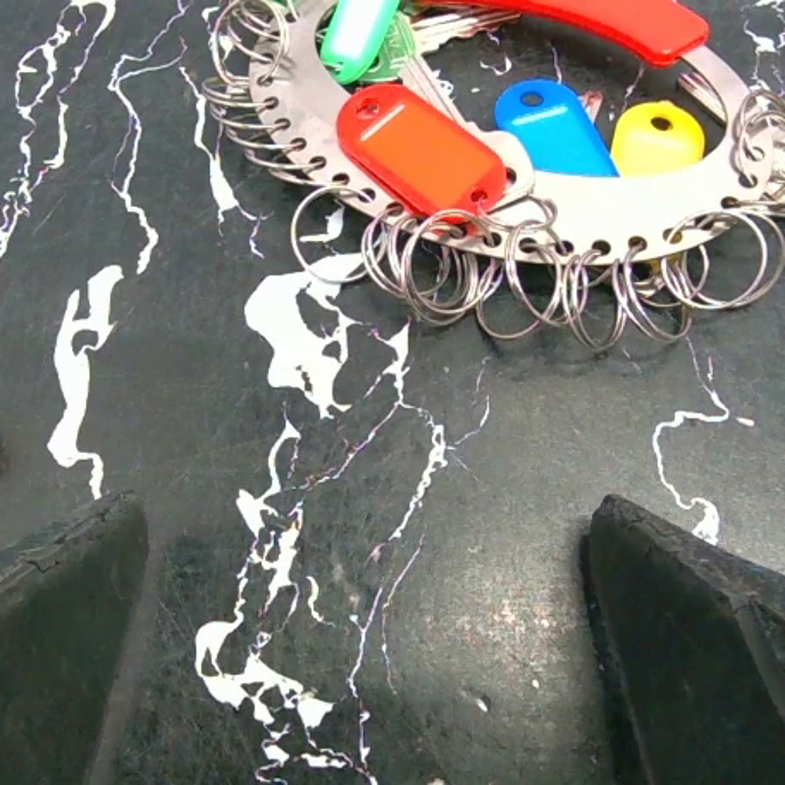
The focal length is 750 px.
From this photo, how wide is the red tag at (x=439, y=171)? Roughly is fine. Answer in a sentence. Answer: The breadth of the red tag at (x=439, y=171) is about 2cm.
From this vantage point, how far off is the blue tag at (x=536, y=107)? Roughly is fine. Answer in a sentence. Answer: The estimated depth of the blue tag at (x=536, y=107) from the camera is 19cm.
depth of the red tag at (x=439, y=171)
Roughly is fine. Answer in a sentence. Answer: The camera sees the red tag at (x=439, y=171) at a depth of 17cm.
